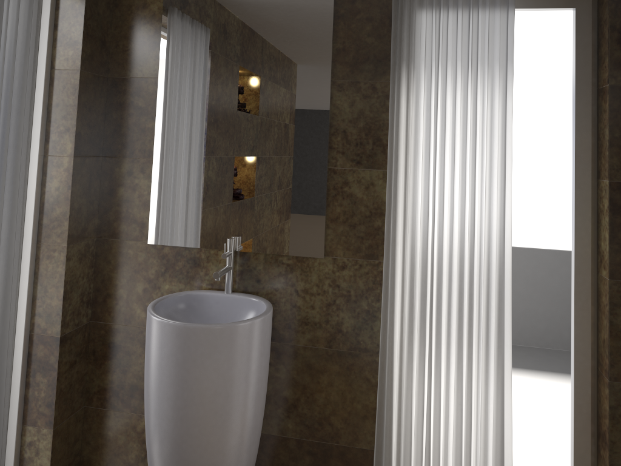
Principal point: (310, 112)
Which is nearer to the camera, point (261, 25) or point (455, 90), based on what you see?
point (455, 90)

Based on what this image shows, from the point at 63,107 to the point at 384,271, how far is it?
146 centimetres

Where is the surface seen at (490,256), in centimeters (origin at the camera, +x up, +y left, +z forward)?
(-54, -67, 196)

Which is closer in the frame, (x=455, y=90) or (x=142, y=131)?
(x=455, y=90)

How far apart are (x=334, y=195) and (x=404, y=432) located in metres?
0.91

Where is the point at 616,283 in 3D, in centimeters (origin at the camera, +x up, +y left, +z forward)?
(-62, -111, 190)

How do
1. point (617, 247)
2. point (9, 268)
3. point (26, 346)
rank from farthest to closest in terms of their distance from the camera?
point (26, 346) > point (617, 247) > point (9, 268)

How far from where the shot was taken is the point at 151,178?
7.45 ft

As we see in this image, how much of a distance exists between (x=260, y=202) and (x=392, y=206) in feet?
1.77

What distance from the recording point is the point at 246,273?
2167 millimetres

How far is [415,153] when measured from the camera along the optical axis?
2.03 metres

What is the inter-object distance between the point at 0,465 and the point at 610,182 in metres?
2.34

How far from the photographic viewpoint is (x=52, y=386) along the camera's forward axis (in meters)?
2.07

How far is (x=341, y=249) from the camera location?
82.7 inches

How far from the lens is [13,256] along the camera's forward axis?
176 cm

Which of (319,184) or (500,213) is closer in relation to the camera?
(500,213)

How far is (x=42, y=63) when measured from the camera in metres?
2.17

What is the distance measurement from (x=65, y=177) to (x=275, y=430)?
132 cm

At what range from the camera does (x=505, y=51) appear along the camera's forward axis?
2.00 metres

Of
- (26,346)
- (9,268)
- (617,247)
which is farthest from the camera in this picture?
(26,346)

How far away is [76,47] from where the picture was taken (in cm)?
218

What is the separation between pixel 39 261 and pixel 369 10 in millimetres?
1693

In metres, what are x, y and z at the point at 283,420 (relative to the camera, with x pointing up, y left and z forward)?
(-1.23, 0.11, 2.09)
